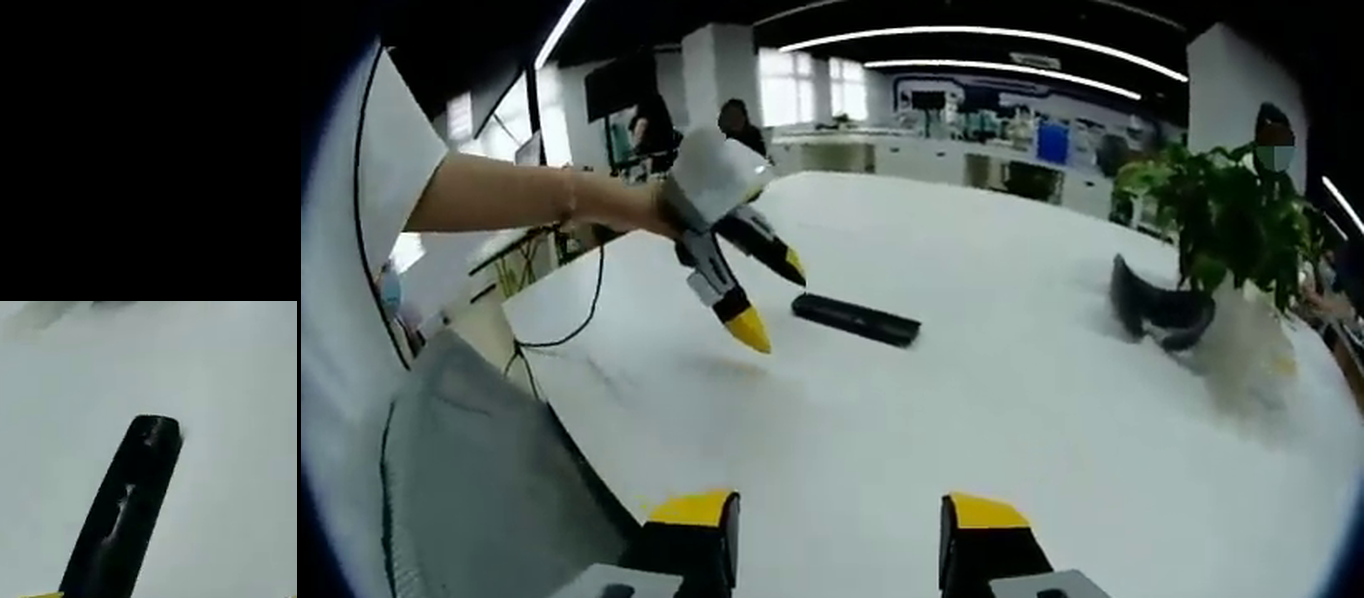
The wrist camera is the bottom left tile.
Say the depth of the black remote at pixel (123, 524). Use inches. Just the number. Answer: 6.5
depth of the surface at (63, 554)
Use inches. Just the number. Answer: 7.0
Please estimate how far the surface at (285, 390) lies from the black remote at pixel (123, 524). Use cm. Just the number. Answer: 17.4
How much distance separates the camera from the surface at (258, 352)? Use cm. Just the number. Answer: 25.4
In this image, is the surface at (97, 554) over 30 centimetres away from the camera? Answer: No.
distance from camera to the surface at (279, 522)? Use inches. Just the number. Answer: 6.1
